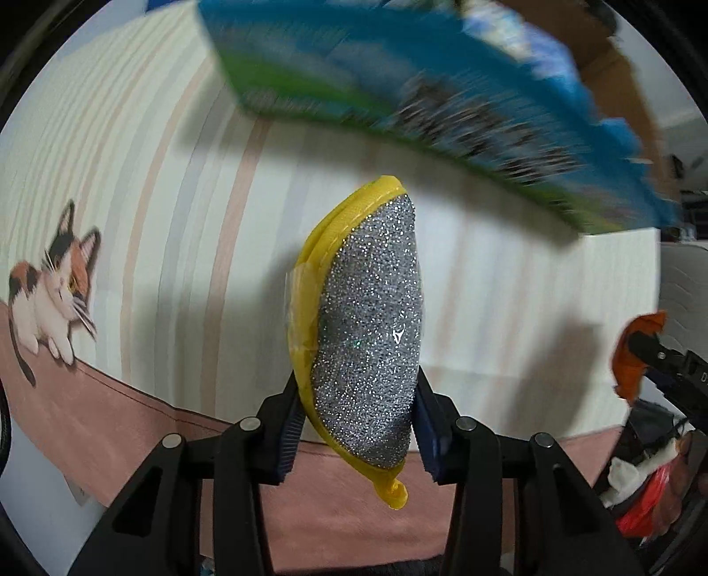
Operator: Estimate the distance from the camera to point (370,72). A rough figure will do.
Robot: About 92 millimeters
Operator: Now determine: the yellow-edged silver scouring sponge or point (309,165), which is farther from the camera?
Robot: Point (309,165)
